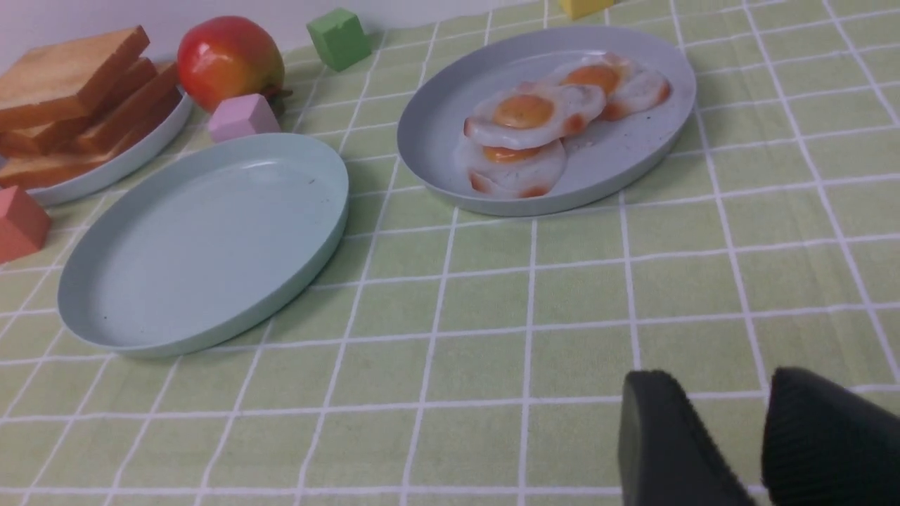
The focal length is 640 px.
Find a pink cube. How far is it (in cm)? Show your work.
Position in the image: (242, 118)
Endpoints: (208, 123), (272, 111)
Span in the image = sqrt((272 - 208)^2 + (123 - 111)^2) = 65 px
Physical span: about 4.5 cm
Distance = focal length * physical span / span in the image = 640 * 4.5 / 65 = 44.3 cm
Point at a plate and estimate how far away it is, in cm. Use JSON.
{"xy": [214, 241], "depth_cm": 41.5}
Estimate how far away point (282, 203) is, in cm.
42.7
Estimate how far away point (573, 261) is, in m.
0.33
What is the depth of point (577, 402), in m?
0.27
